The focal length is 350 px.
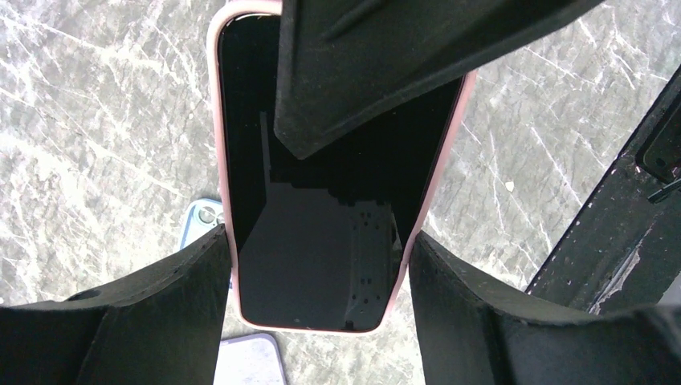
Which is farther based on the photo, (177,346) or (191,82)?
(191,82)

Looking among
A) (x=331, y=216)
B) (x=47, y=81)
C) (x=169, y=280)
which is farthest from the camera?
(x=47, y=81)

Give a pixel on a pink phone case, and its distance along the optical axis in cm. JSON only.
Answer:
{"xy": [227, 200], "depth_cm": 12.5}

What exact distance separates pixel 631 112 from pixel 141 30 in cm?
46.0

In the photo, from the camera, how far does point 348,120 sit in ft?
0.31

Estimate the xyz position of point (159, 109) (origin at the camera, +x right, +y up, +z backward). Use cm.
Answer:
(-16.5, 7.8, -31.5)

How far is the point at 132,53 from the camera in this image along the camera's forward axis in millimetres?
309

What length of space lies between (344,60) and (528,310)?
0.07m

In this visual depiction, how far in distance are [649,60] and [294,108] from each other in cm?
39.1

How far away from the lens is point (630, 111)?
32.5 centimetres

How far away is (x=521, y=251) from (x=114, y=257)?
0.39 m

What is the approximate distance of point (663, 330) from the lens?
0.04m

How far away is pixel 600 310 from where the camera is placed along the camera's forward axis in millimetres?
338

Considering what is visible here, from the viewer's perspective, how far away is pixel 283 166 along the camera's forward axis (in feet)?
0.39

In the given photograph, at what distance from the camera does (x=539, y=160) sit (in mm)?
328

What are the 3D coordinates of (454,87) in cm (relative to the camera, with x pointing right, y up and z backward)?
(3.3, 3.1, -10.0)

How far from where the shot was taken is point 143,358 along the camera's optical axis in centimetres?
7.4

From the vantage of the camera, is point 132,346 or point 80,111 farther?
point 80,111
